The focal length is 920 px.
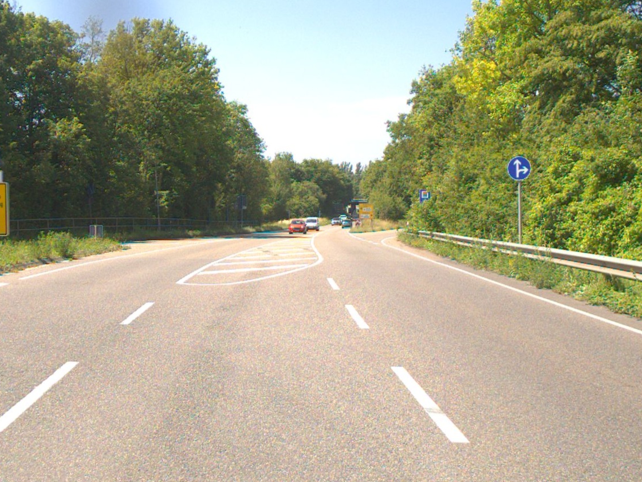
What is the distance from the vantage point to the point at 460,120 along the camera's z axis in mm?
46263

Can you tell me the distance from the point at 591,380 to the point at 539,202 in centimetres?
1683

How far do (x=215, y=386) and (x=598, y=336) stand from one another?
558cm

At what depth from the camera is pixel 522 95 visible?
1366 inches

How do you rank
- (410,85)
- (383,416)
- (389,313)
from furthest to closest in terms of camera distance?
(410,85), (389,313), (383,416)

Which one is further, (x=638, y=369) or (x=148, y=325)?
(x=148, y=325)

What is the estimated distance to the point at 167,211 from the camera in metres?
71.9

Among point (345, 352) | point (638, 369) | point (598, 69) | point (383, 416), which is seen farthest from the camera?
point (598, 69)

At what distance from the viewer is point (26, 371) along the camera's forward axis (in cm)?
841

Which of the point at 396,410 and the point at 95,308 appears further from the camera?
the point at 95,308

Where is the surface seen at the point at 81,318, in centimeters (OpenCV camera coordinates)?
(-328, 101, 1256)

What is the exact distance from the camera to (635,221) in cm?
2163

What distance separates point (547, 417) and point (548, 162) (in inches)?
863

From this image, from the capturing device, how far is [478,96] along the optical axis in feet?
126

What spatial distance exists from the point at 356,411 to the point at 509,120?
29561 mm

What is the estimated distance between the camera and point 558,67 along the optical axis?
98.7 ft

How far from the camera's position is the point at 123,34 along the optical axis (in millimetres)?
69278

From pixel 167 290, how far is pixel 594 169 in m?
11.4

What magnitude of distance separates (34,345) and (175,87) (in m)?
57.1

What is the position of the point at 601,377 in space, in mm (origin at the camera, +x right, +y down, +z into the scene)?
(2594, 1206, 8753)

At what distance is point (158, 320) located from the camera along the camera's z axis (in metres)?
12.5

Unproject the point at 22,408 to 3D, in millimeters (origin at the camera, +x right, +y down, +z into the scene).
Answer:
(-2239, 1195, 6876)
